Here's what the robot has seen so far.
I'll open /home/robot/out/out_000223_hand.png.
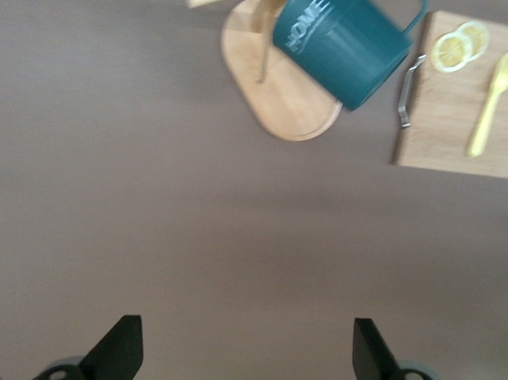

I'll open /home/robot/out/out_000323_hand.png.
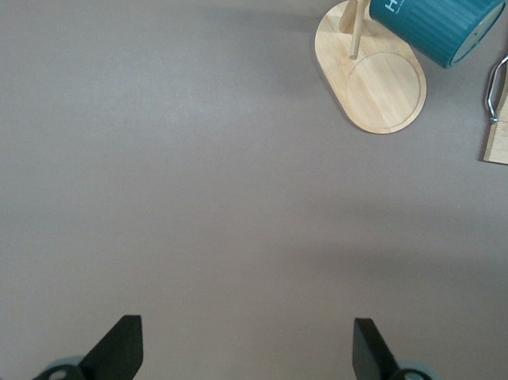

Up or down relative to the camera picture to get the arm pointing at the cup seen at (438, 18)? up
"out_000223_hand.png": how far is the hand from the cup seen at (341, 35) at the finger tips around 23.6 centimetres
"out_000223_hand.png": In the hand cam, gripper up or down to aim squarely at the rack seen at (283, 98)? up
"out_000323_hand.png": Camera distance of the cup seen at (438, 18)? around 31.6 centimetres
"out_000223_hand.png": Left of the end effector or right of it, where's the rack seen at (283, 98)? right
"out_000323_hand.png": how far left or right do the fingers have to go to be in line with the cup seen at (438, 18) right 15.9 centimetres
